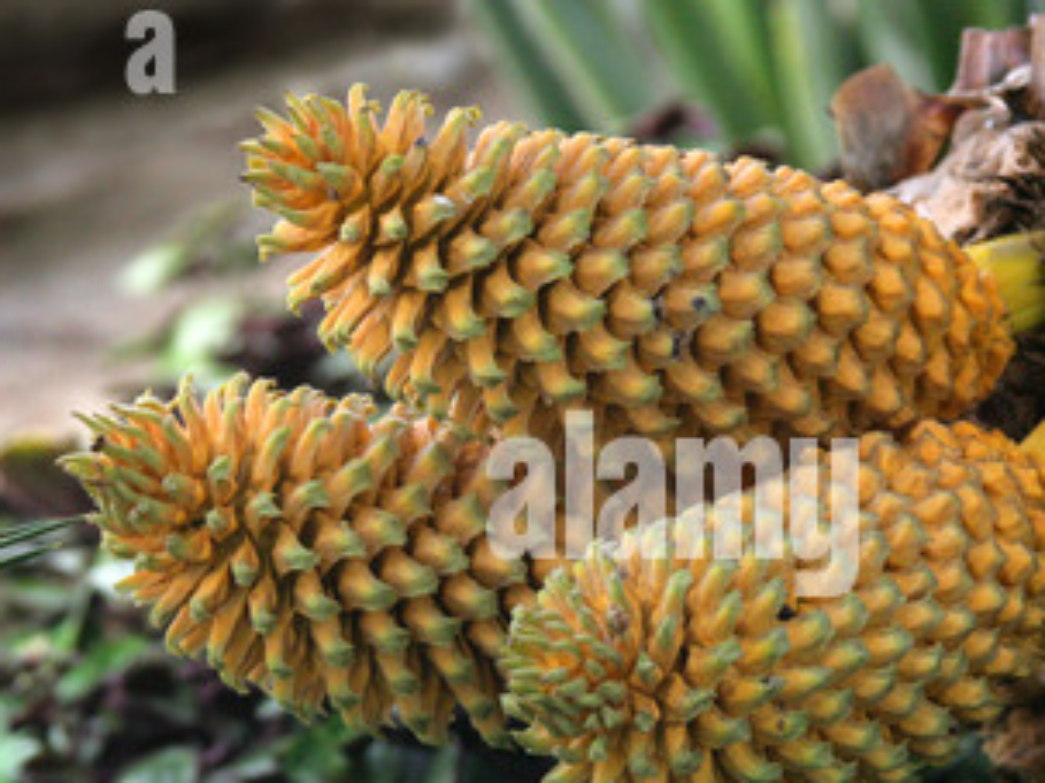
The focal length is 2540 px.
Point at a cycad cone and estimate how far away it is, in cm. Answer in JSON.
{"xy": [619, 281], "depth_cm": 109.1}
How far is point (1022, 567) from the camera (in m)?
1.114
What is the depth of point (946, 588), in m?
1.086
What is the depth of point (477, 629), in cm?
113.4
